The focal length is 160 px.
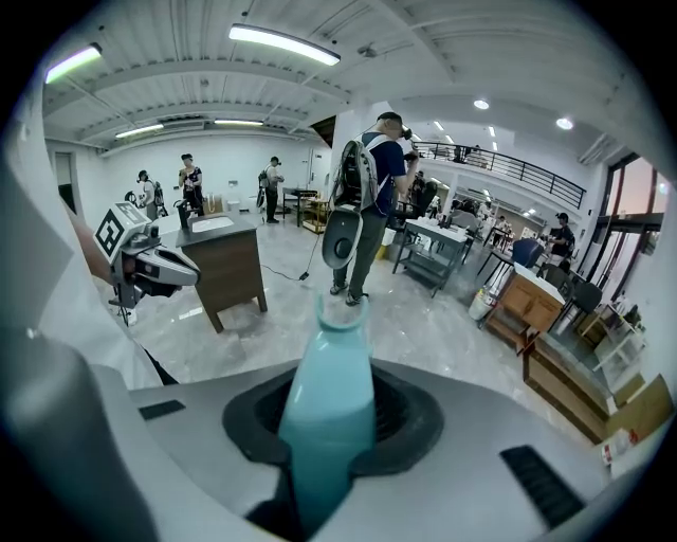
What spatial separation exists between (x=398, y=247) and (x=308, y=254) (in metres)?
1.43

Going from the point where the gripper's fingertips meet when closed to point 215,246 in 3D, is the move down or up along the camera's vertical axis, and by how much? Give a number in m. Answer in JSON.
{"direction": "up", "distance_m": 0.246}

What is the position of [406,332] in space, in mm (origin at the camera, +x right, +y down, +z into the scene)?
(619, 479, 1316)

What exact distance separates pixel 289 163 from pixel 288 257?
409.3cm

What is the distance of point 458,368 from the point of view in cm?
100.7

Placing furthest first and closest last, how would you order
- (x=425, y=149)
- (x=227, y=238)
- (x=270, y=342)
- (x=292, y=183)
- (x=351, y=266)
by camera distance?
(x=425, y=149), (x=292, y=183), (x=351, y=266), (x=270, y=342), (x=227, y=238)

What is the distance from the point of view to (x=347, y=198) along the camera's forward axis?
111.7 centimetres

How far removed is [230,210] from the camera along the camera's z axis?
13.241 feet

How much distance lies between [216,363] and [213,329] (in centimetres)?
32.8

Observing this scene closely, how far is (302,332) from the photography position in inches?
47.70

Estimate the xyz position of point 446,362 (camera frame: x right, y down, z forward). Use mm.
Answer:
(891, 677, 1061)

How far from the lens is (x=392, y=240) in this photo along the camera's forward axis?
2563mm

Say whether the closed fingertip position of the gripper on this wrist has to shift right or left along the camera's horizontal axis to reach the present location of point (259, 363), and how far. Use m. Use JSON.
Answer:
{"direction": "left", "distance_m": 0.509}

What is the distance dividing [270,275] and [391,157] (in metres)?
1.67

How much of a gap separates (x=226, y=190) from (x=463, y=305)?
6.05 meters

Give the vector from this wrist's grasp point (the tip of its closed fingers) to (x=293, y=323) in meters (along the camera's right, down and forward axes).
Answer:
(-0.353, 0.317, 1.177)

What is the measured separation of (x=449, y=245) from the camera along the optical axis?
1541 millimetres

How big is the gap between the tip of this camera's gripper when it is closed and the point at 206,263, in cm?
105.5

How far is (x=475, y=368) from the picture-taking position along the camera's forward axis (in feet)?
3.25

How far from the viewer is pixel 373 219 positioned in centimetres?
110.2

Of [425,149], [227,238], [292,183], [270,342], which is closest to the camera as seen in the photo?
[227,238]

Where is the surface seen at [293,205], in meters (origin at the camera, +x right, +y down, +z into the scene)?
(-1.214, -2.047, 4.186)

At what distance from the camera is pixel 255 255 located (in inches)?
40.85

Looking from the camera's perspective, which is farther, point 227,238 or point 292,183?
point 292,183

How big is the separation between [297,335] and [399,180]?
134.6 centimetres

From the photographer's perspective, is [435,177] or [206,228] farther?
[435,177]

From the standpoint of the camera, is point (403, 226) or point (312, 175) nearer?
point (403, 226)
